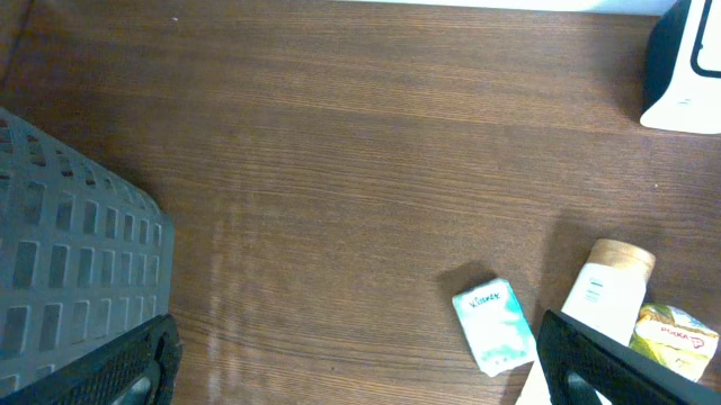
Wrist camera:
### How far across, left or right, is the grey slotted basket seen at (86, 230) from the jaws (centimetres)?
left by 19.7

### What's the move from fingertips to the yellow-green snack packet, per gripper axis (centimetres)?
right by 26.6 / down by 16.8 / forward by 15.8

### Measured only along the gripper's pointing direction, how far away from the fingertips is the grey slotted basket (centimetres)? Number only.
15.3

